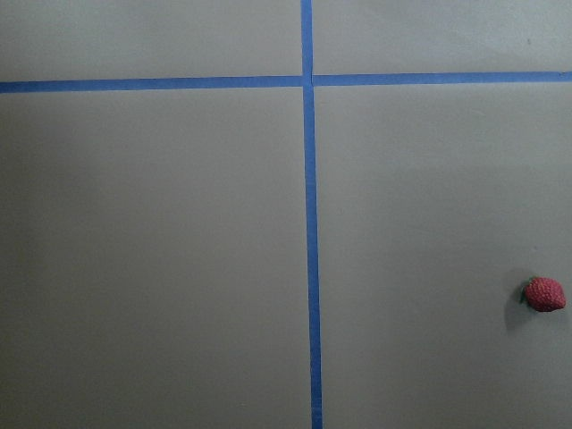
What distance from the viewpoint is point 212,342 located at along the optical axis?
376 mm

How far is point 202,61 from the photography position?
1.221 ft

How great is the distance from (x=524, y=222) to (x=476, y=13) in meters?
0.195

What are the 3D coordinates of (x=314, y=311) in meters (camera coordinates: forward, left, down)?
(0.377, -0.025, 0.086)

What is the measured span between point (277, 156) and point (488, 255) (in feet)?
0.696

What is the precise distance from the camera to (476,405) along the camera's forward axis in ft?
1.251

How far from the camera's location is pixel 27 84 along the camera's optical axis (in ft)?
1.211

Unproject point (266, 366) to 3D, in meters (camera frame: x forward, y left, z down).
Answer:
(0.377, 0.018, 0.136)

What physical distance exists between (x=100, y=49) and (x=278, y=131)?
175 mm

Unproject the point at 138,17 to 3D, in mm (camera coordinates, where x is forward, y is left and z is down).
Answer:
(371, 133, -178)

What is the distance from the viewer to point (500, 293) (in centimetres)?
38.0

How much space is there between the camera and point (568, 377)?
0.383 metres

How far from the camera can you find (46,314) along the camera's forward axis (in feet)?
1.222

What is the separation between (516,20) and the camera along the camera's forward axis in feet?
1.237

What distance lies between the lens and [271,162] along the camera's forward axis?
37.4 centimetres

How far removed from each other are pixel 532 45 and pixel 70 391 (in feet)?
1.719

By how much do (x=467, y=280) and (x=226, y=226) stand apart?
22.5 cm

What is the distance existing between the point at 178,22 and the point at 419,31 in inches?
8.55
